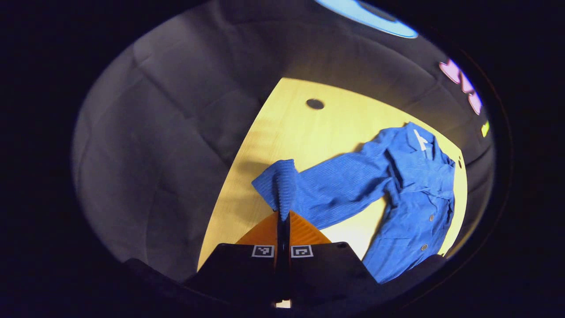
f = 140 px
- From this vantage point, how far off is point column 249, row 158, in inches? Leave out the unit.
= 12.0
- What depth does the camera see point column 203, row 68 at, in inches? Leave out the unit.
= 11.9
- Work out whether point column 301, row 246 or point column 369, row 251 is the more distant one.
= point column 369, row 251
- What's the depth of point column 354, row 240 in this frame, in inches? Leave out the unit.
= 8.5
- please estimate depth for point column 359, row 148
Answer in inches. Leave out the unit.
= 12.3
